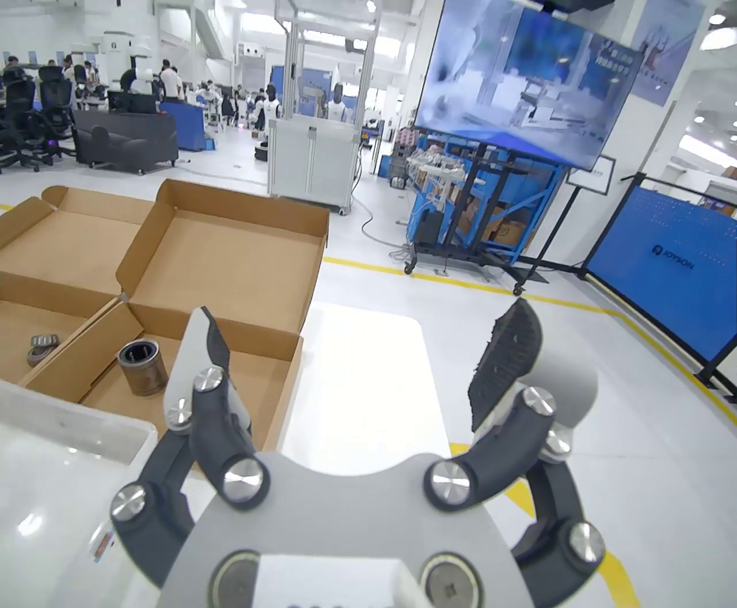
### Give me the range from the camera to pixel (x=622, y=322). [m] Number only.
2.061

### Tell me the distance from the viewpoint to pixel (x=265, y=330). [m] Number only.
0.481

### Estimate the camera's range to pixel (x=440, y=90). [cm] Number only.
156.5

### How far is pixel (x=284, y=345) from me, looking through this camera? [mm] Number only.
496

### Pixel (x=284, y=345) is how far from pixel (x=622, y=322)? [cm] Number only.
274.8

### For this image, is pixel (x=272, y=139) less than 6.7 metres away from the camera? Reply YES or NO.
YES

